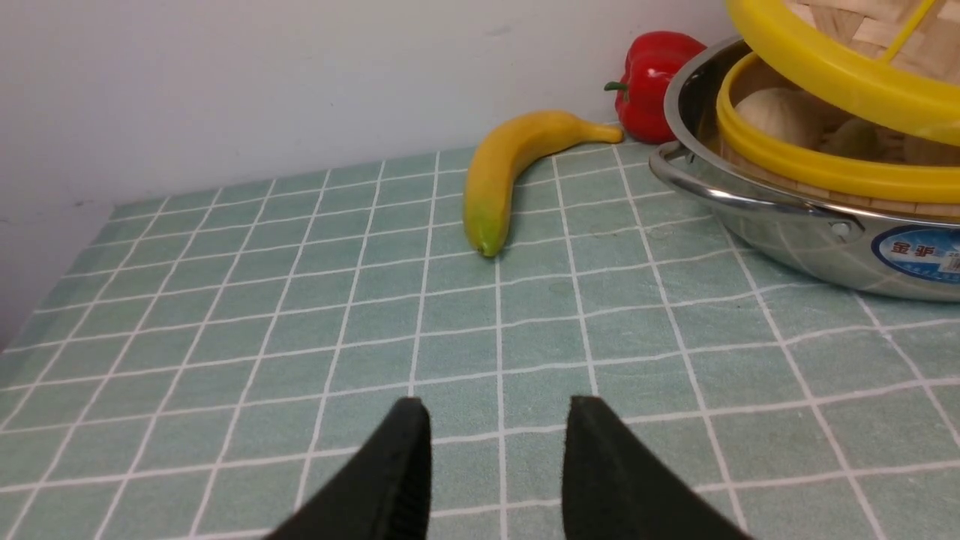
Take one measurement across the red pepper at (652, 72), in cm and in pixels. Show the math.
True span ≈ 7.8 cm
Edge pixels: (631, 136), (667, 31)
Span in the image = √((667 - 631)² + (136 - 31)²) = 111 px
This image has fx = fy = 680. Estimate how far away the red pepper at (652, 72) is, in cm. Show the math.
Distance from the camera = focal length · true span / span in the image = 680 · 7.8 / 111 = 47.8 cm
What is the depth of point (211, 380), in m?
0.37
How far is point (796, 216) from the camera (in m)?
0.31
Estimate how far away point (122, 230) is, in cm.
52.7
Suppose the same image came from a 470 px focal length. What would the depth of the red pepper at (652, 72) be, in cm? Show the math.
Distance from the camera = focal length · true span / span in the image = 470 · 7.8 / 111 = 33.0 cm
